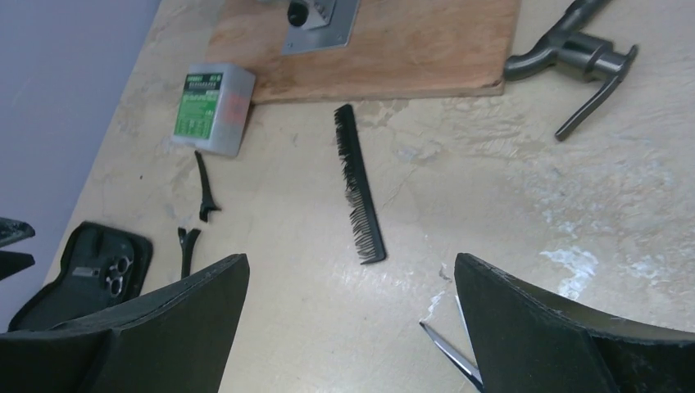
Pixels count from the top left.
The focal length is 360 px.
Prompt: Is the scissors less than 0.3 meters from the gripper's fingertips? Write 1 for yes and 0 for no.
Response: 1

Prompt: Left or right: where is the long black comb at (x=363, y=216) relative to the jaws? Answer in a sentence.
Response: The lateral correction needed for the long black comb is to the right.

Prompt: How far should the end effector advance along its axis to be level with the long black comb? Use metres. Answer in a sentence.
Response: Moving straight along its axis, the tool tip reaches the level of the long black comb after 0.133 meters.

